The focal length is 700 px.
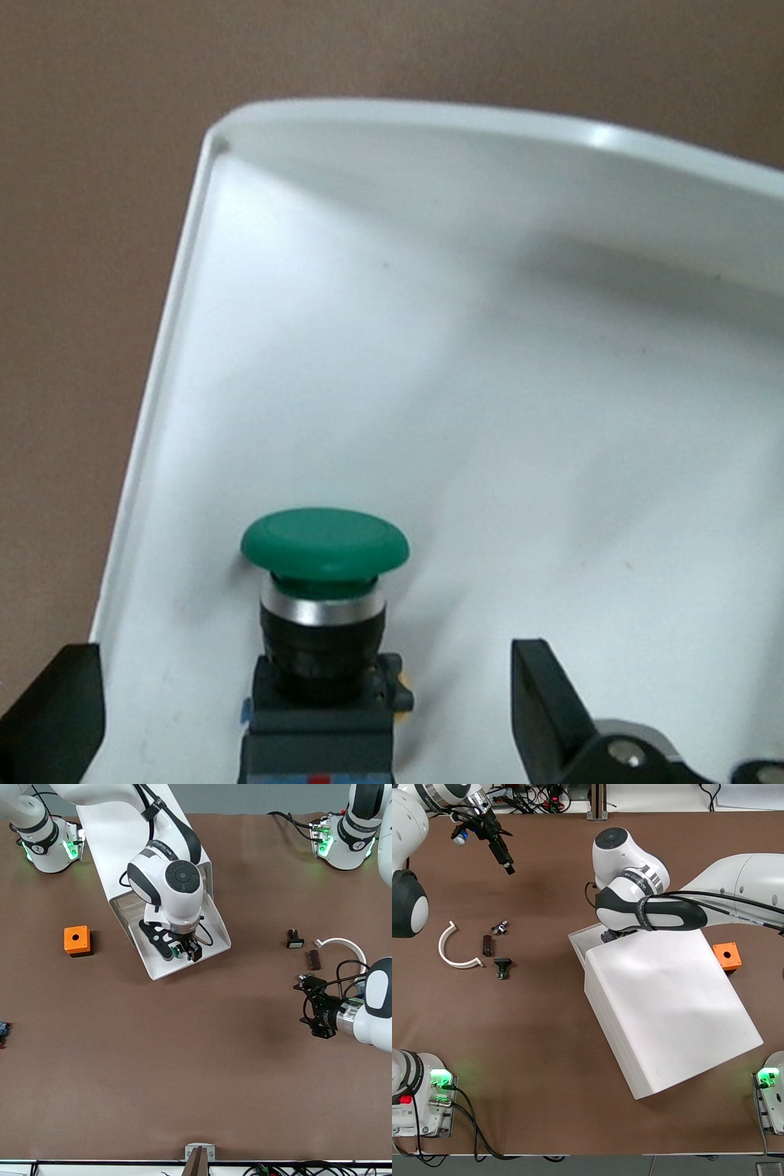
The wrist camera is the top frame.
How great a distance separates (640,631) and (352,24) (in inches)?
8.90

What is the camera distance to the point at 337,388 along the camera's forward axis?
0.606ft

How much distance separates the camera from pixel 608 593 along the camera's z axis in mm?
201

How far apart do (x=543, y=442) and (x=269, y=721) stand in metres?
0.101

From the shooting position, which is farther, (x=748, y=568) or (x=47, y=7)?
(x=47, y=7)

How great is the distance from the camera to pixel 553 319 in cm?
19.3

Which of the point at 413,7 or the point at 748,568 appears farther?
the point at 413,7

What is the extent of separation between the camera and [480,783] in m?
0.201

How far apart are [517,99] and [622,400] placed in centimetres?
13.1

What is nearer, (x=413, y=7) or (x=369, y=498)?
(x=369, y=498)

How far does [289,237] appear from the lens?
0.592 ft

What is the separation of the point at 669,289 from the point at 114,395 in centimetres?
18.9

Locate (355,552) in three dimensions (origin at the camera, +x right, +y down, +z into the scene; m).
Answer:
(-0.008, 0.036, 0.156)

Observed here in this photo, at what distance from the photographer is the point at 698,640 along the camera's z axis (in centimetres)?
20.6

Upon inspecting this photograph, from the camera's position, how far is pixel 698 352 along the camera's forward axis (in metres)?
0.200

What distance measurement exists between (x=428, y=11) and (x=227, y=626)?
0.731 ft

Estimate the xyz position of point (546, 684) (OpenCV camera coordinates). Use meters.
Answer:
(0.028, 0.054, 0.129)

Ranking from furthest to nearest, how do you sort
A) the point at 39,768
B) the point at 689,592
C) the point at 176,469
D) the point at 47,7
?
the point at 47,7 > the point at 689,592 > the point at 176,469 > the point at 39,768

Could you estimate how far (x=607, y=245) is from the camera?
7.60 inches

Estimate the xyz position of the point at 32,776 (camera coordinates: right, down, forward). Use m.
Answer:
(-0.061, 0.065, 0.113)

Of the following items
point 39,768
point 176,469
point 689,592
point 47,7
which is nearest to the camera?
point 39,768

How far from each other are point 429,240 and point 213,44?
5.03 inches

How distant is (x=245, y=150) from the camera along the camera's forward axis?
175 mm
